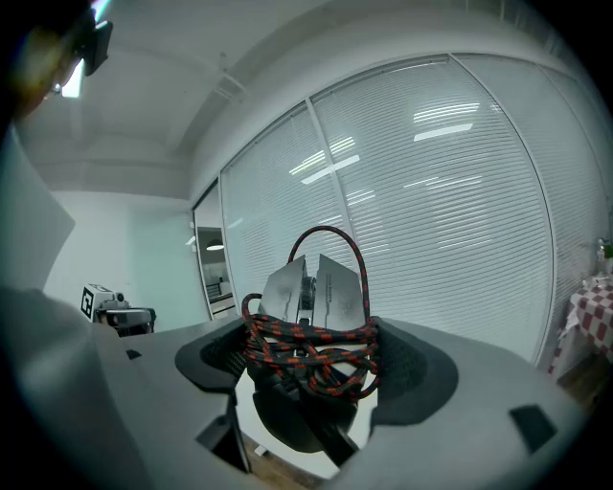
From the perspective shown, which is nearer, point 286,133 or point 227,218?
point 286,133

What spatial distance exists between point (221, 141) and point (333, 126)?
1.46 meters

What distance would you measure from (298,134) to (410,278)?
1.18 meters

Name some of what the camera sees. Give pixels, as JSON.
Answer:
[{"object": "grey mouse", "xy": [309, 293]}]

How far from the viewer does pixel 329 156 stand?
2.649 ft

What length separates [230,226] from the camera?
1315 millimetres

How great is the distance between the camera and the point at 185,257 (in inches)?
67.49

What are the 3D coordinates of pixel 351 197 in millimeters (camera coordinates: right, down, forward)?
(243, -253, 754)

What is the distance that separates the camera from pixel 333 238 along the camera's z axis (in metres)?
0.81

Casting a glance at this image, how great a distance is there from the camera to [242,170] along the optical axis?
1228 millimetres

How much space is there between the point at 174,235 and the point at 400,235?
2.58m

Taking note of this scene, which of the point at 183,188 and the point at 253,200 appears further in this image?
the point at 183,188

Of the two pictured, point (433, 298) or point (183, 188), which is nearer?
point (433, 298)

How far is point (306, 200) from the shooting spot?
2.945ft

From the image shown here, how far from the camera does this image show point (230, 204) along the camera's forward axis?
4.318ft

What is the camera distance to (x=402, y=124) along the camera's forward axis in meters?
0.58

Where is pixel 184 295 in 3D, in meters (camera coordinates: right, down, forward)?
(-1.737, 0.729, 1.611)

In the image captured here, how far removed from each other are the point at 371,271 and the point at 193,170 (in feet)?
9.01
